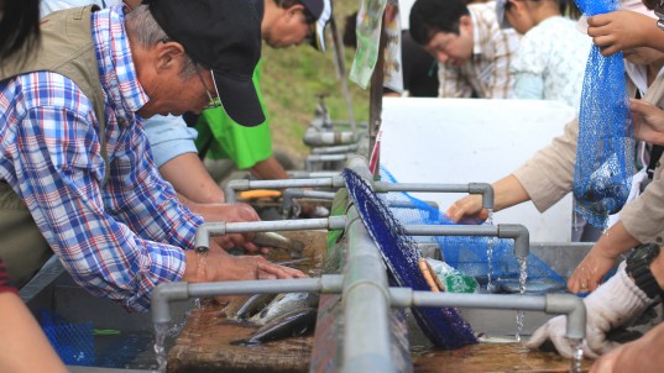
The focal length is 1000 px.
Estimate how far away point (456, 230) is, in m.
2.715
